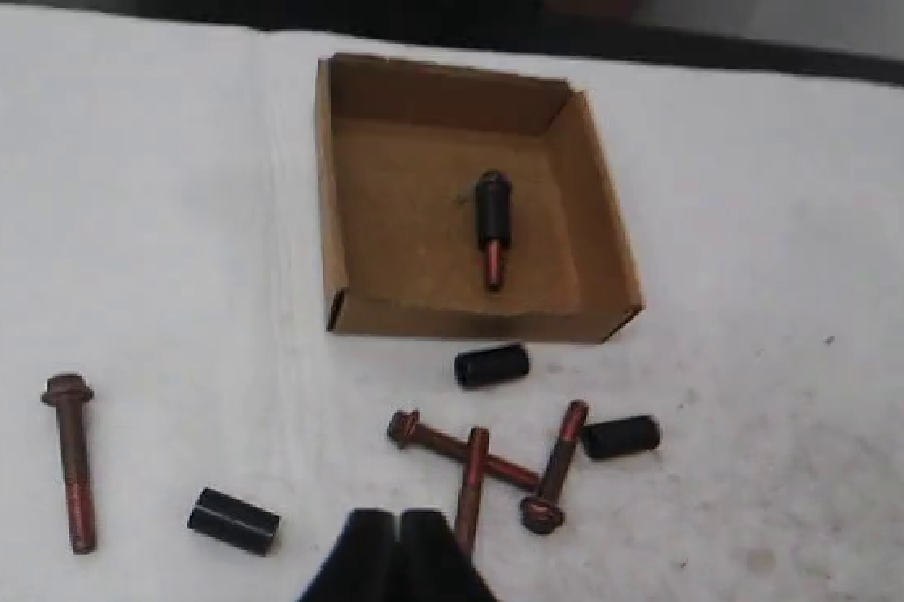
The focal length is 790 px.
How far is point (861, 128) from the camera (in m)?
0.561
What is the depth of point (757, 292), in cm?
46.4
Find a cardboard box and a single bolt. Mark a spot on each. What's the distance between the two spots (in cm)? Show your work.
Cardboard box: at (359, 194), depth ≈ 43.2 cm
Single bolt: at (71, 460), depth ≈ 32.5 cm
Offset in the image plane ≈ 17.2 cm
Depth offset = 43.2 - 32.5 = 10.7 cm
Straight-line distance = sqrt(offset in the image plane^2 + depth offset^2) = sqrt(17.2^2 + 10.7^2) = 20.3 cm
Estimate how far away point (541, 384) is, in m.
0.401
